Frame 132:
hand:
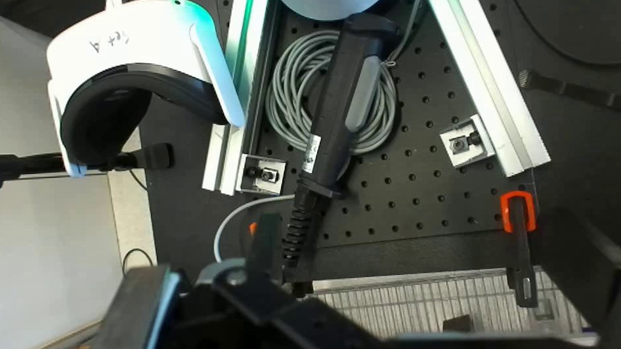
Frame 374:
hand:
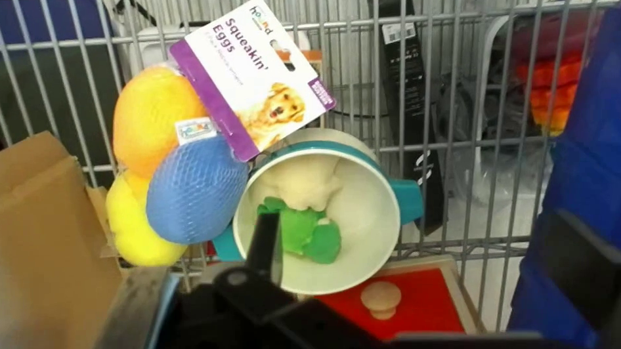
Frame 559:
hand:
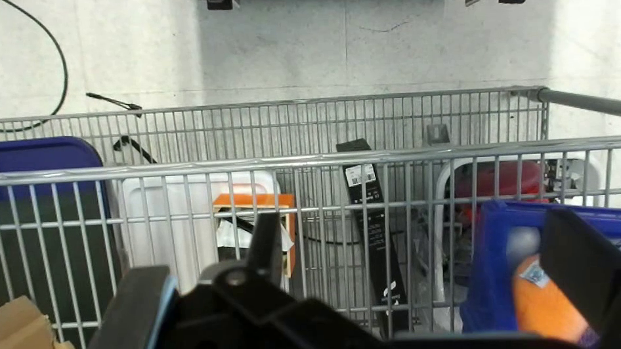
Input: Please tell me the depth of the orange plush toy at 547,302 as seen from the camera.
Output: 12.9 in
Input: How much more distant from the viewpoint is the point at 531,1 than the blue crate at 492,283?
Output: 29.7 in
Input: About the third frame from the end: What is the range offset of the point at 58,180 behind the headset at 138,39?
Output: 39.2 in
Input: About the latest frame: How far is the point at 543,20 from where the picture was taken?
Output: 43.8 in
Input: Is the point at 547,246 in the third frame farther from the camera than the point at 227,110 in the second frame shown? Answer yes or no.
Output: no
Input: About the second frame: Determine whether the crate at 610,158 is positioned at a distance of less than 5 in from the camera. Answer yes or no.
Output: no
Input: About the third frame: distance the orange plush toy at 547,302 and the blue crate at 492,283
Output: 1.5 in
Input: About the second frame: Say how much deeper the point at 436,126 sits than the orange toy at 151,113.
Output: 22.9 in
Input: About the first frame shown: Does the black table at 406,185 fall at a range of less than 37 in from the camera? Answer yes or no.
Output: yes
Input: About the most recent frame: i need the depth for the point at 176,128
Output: 46.1 in
